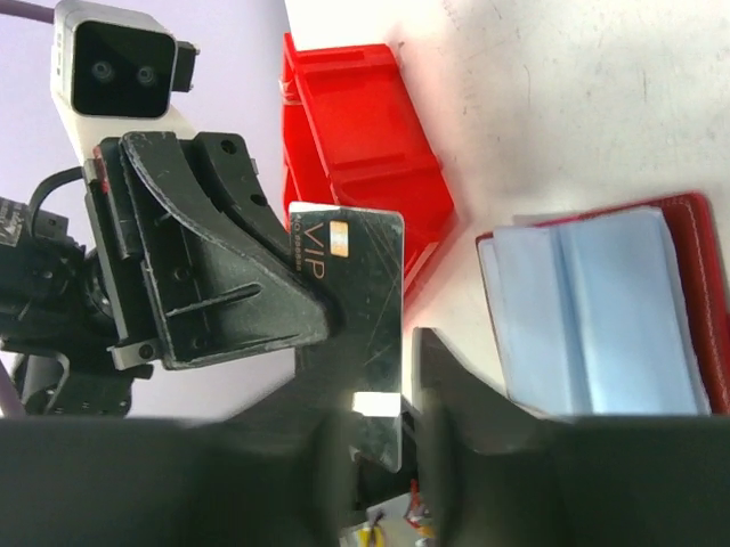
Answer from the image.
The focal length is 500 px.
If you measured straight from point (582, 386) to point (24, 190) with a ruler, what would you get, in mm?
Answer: 751
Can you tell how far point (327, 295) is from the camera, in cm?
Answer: 17.4
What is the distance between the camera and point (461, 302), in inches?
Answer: 14.0
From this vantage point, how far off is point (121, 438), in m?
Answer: 0.033
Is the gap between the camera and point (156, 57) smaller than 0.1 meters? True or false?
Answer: False
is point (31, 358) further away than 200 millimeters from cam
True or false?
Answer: True
